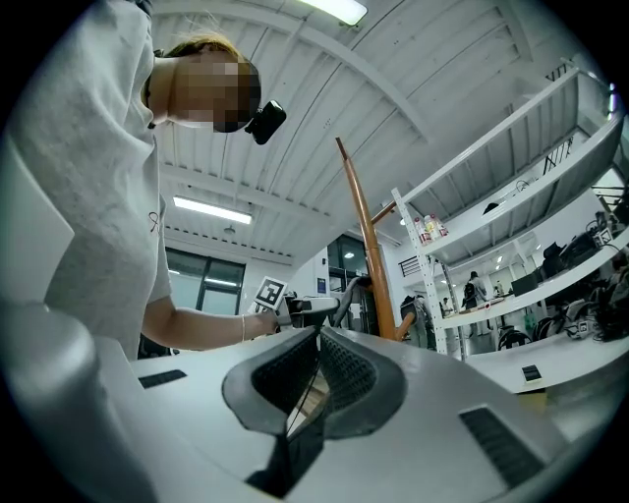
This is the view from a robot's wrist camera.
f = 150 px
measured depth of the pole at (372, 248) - 0.32 meters.
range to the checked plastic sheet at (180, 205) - Not in this picture.
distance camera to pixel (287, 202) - 2.29 meters.
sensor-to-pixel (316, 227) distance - 2.95 meters.
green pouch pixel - Not in the image.
